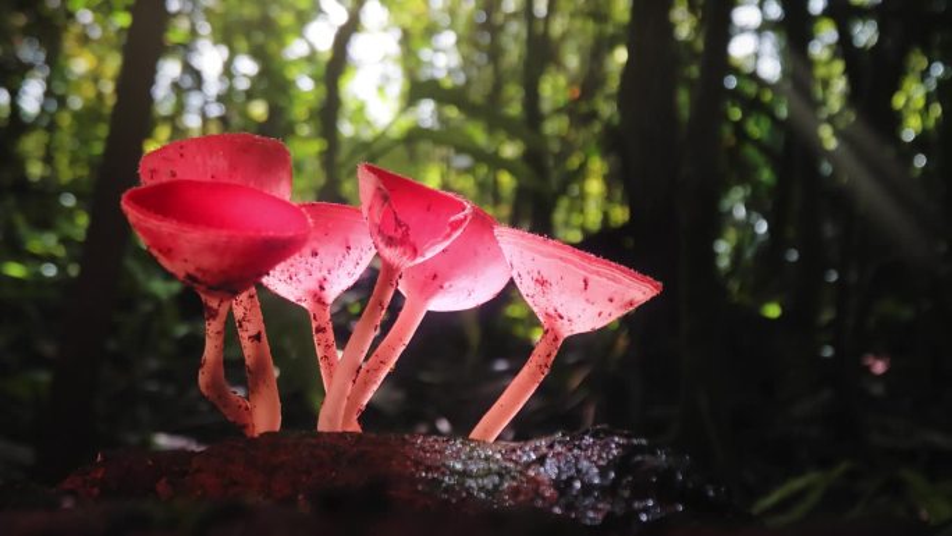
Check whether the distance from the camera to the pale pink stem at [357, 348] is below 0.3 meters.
Yep
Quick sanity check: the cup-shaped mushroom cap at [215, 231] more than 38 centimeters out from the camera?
Nope
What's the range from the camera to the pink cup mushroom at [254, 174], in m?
About 0.201 meters from the camera.
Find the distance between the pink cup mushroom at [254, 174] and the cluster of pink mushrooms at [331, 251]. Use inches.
~0.8 inches
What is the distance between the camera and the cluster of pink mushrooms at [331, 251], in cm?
Its depth is about 21.4 centimeters.
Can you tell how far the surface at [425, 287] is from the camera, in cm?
Looks like 21.7 centimeters.
